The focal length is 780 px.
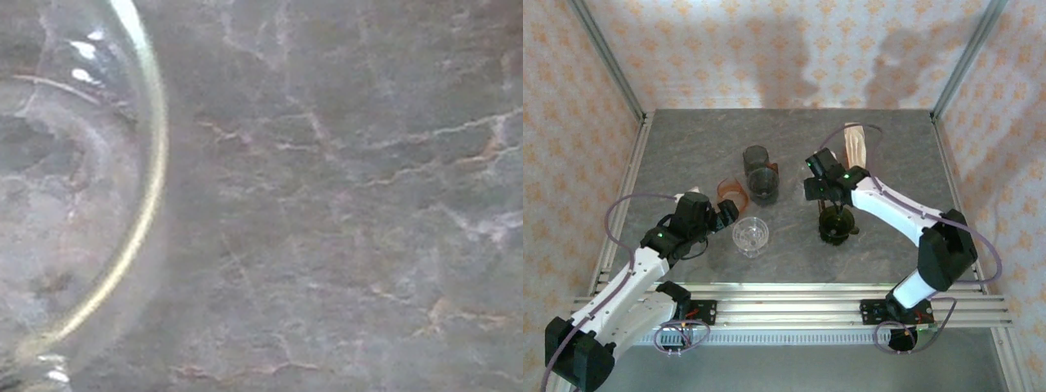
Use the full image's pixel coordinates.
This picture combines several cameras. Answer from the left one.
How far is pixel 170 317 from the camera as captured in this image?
217mm

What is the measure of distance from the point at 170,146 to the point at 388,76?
0.068 m

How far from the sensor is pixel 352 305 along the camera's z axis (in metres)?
0.227

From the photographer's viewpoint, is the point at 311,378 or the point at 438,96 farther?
the point at 438,96

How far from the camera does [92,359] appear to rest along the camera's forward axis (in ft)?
0.690

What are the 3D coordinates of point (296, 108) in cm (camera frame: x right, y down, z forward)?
(1.0, -2.5, 23.5)

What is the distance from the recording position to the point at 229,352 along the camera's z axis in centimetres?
21.8

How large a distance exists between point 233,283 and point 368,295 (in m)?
0.039

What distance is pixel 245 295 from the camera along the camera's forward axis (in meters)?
0.222

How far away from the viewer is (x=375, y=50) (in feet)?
0.795

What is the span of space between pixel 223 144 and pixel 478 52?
82 millimetres

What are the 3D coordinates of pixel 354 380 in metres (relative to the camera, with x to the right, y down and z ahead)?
(0.026, 0.052, 0.223)

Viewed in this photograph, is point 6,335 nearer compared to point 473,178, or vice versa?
point 6,335

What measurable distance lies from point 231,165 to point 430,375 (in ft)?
0.267

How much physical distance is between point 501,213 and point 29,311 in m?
0.139

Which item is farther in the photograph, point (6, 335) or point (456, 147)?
point (456, 147)

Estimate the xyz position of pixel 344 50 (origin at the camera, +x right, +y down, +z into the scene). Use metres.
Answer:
(0.024, -0.043, 0.241)

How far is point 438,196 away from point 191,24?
0.287 feet

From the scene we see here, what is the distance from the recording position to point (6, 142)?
0.711 ft

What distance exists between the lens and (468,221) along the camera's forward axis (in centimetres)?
23.8

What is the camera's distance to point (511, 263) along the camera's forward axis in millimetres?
238
